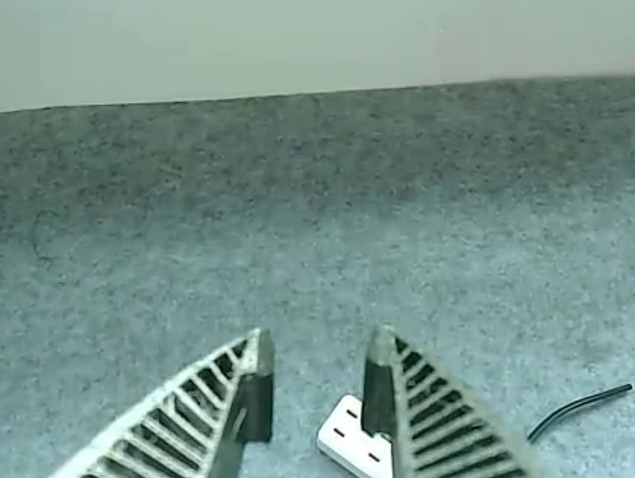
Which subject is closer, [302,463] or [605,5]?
[302,463]

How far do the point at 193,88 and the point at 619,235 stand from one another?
1.000 ft

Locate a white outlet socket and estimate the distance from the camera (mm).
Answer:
(350, 443), 354 mm

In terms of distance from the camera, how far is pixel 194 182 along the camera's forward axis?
44.8 cm

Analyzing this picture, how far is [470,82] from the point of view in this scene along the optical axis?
507 mm

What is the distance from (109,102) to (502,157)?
275mm

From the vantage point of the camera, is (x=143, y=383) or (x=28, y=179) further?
(x=28, y=179)

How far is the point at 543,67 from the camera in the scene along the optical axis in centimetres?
50.7

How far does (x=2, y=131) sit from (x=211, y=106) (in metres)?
0.138

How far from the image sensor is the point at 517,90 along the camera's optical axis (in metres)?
0.507

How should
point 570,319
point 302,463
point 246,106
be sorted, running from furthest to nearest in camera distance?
point 246,106 > point 570,319 > point 302,463

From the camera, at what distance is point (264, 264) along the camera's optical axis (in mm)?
423

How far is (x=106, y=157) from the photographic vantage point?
453mm

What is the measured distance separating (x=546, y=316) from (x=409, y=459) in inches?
13.66

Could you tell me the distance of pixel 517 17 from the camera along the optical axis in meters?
0.463

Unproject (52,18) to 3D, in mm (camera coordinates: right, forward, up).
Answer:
(-159, 411, 132)

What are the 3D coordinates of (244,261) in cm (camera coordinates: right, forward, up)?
(-4.5, 42.4, -1.4)

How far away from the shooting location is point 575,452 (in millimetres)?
383
